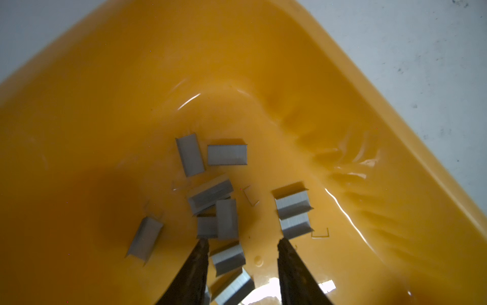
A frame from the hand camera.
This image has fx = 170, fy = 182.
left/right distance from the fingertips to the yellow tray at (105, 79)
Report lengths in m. left 0.055
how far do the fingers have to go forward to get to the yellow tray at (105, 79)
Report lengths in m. 0.013
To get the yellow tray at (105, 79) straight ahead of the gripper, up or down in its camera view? up
